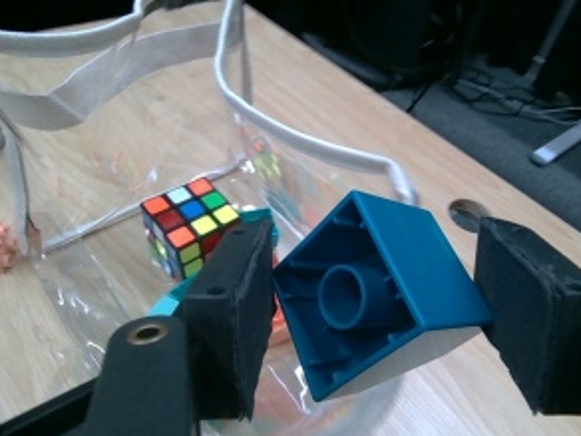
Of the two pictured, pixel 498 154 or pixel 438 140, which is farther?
pixel 498 154

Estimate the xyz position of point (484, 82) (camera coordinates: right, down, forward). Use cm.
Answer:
(91.9, -64.2, 195.4)

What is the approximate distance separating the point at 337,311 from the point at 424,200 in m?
0.393

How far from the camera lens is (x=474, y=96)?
1.849 m

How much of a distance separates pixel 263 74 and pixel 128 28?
14.36 inches

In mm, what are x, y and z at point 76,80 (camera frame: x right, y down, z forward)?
(-119, -77, 258)

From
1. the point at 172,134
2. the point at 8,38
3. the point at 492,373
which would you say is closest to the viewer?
the point at 8,38

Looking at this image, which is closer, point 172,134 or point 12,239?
point 12,239

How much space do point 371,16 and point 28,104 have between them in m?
1.692

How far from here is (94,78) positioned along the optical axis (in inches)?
10.69

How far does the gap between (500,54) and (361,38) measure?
81.8cm

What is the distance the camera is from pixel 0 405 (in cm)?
29.4

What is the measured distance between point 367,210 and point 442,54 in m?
1.975

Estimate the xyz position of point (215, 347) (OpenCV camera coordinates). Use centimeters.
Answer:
(-1.1, 2.0, 7.0)

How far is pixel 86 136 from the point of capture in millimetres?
475

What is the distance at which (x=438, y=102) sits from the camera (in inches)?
70.72

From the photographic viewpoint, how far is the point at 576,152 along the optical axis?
1.648 meters

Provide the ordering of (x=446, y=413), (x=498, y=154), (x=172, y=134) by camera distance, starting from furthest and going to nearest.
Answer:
1. (x=498, y=154)
2. (x=172, y=134)
3. (x=446, y=413)

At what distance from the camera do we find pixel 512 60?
204.8cm

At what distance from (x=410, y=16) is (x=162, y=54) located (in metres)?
1.543

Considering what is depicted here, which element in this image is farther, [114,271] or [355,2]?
[355,2]

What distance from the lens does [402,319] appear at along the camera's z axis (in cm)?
8.5

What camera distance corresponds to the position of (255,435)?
0.286 meters
